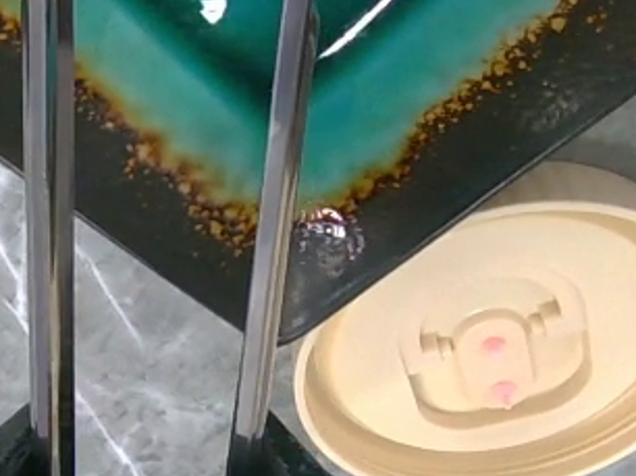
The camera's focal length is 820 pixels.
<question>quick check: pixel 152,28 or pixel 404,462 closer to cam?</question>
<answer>pixel 152,28</answer>
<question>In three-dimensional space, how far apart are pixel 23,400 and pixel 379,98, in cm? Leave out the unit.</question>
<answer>15.2</answer>
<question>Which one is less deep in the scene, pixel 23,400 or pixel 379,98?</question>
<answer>pixel 379,98</answer>
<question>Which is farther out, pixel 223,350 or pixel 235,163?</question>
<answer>pixel 223,350</answer>
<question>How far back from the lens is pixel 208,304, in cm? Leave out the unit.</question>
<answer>20.0</answer>
